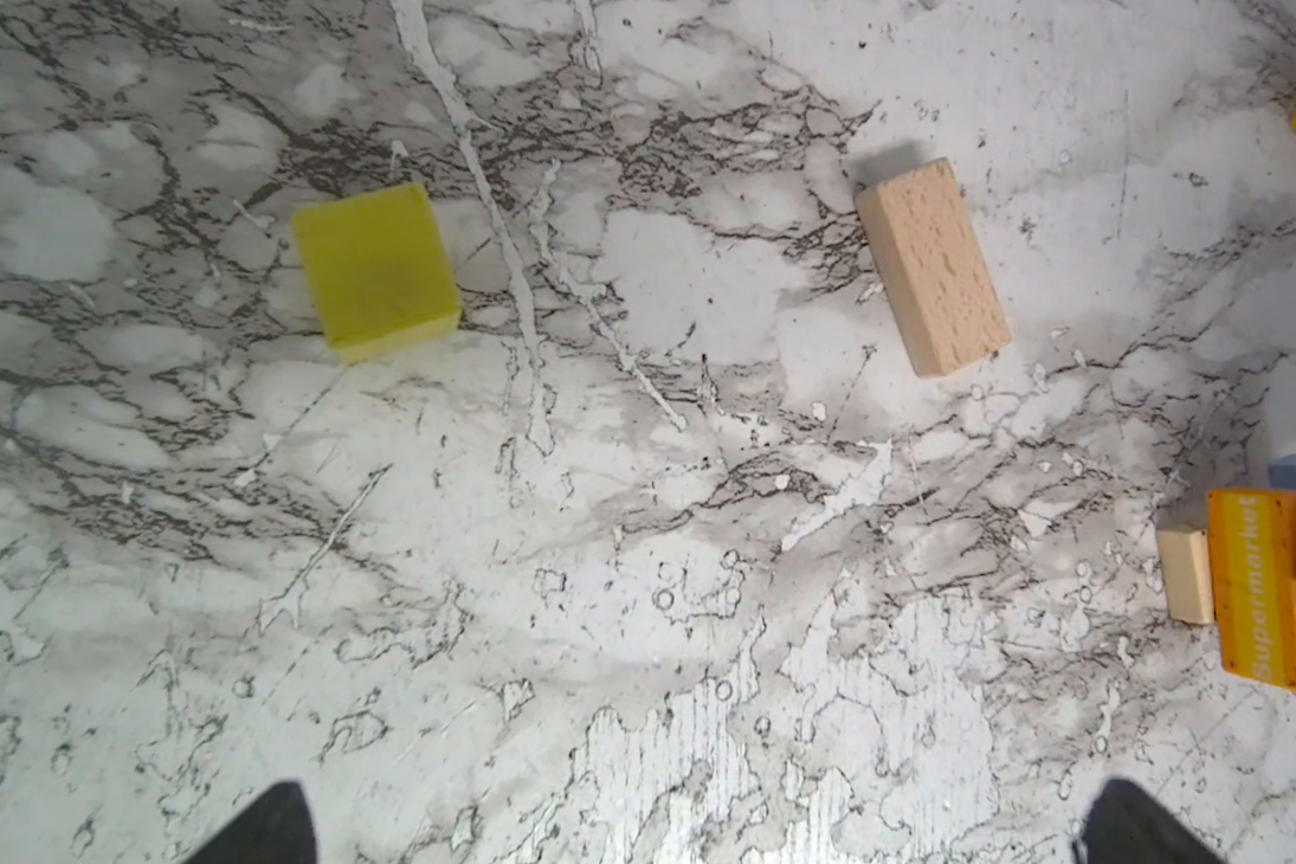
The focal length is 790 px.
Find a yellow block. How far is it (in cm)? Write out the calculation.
Location: (380, 277)
Edges: (311, 290), (444, 248)
Apparent size = sqrt((444 - 311)^2 + (290 - 248)^2) = 139 px
Physical size ≈ 3.0 cm
Depth = focal length * physical size / apparent size = 790 * 3.0 / 139 = 17.1 cm
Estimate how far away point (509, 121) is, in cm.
22.0
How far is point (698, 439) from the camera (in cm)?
23.2
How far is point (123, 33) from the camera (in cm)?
19.1
